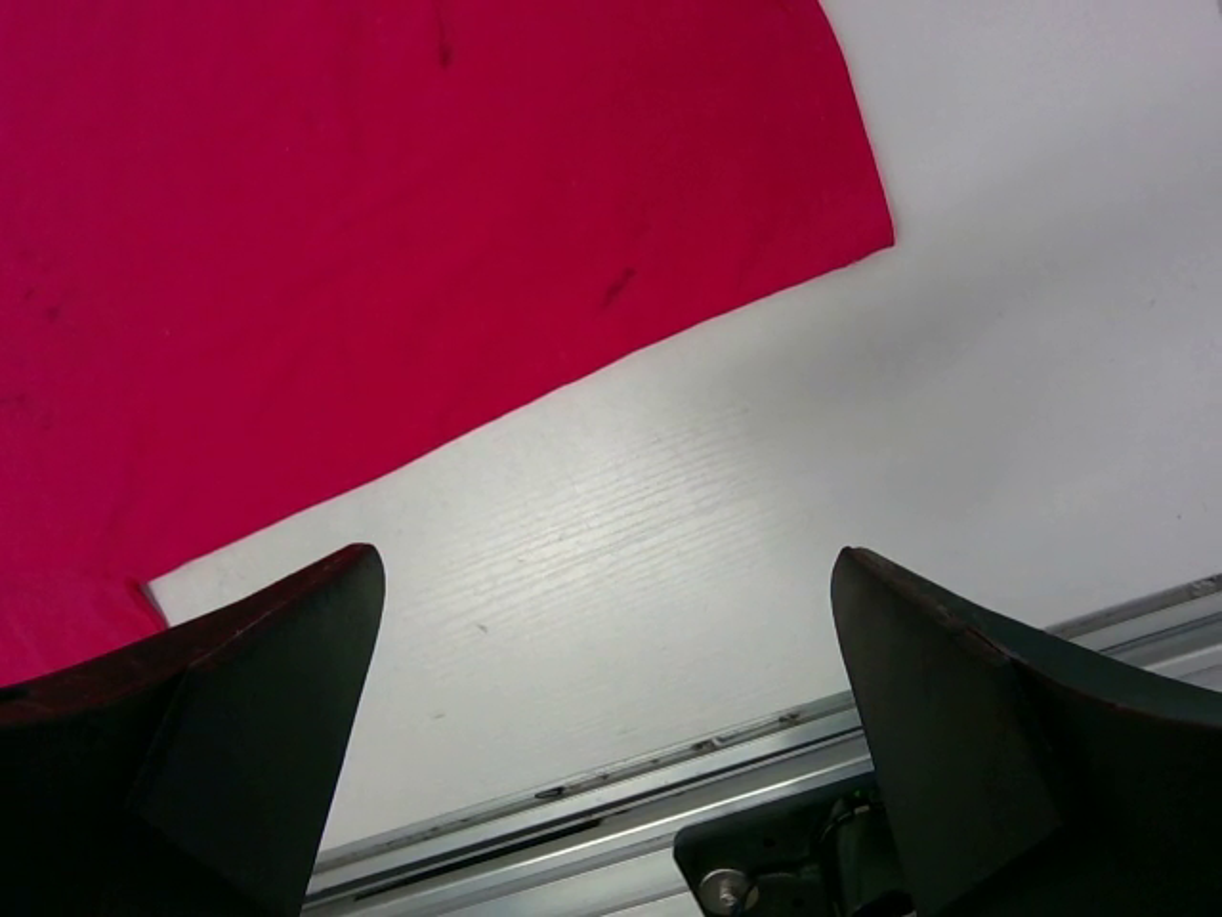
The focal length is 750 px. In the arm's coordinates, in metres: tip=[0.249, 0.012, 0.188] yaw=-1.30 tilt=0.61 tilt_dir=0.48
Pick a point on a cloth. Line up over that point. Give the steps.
Cloth: pixel (380, 230)
Going straight down, the gripper lands at: (661, 383)
Offset right in the image ≈ -0.121 m
Offset up in the image ≈ 0.064 m
Image right, in the arm's axes = (cos(yaw), sin(yaw)) = (cos(-1.30), sin(-1.30)) = (0.267, -0.964)
Image up, in the arm's axes = (-sin(yaw), cos(yaw)) = (0.964, 0.267)
Move = offset right × image right + offset up × image up = -0.121 × (0.267, -0.964) + 0.064 × (0.964, 0.267) = (0.029, 0.134) m
Goal = tip + move = (0.249, 0.012) + (0.029, 0.134) = (0.278, 0.146) m
Distance to move = √(0.029² + 0.134²) = 0.137 m
Lined up before moving (within 0.02 m)? 0.137 ≥ 0.02, so no
